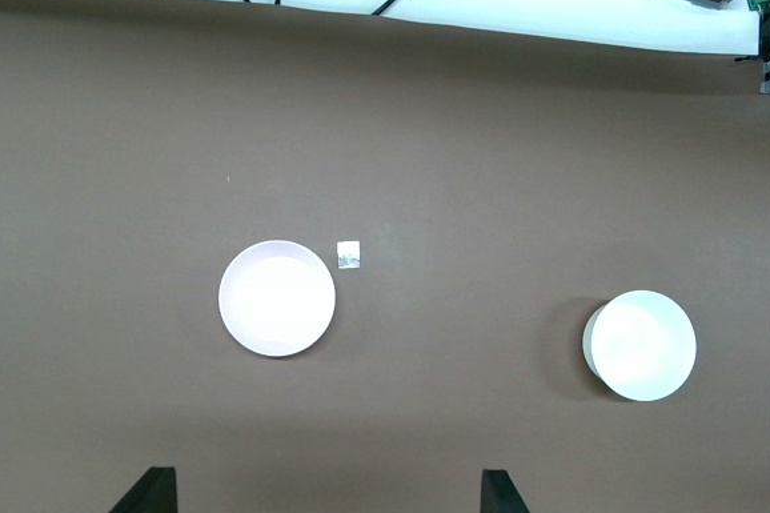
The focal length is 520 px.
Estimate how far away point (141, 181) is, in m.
0.57
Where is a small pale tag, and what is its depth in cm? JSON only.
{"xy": [349, 256], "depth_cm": 58.0}
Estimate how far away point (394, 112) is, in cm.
58.9
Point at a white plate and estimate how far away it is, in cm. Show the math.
Position in the image: (277, 297)
Edge pixels: (219, 298), (335, 298)
Apparent span = 335 − 219 = 116 px
Real span ≈ 12.5 cm
Depth = focal length × real span ÷ apparent span = 520 × 12.5 ÷ 116 = 56.0 cm
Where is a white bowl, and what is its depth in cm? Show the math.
Position in the image: (640, 345)
Edge pixels: (604, 307), (681, 384)
Apparent span = √((681 − 604)² + (384 − 307)²) = 109 px
Real span ≈ 12.5 cm
Depth = focal length × real span ÷ apparent span = 520 × 12.5 ÷ 109 = 59.6 cm
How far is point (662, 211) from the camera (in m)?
0.60
